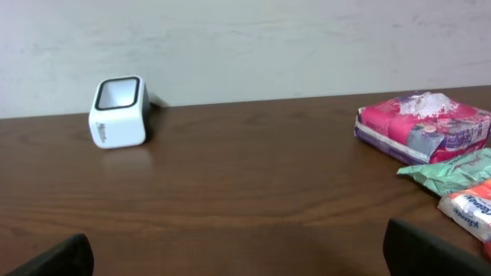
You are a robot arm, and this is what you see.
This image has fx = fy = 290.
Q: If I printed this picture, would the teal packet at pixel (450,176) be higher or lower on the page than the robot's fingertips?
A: The teal packet at pixel (450,176) is higher in the picture.
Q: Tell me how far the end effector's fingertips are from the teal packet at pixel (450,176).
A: 327 mm in a straight line.
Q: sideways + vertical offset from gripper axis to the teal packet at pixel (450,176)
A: Shift 240 mm to the right and 89 mm down.
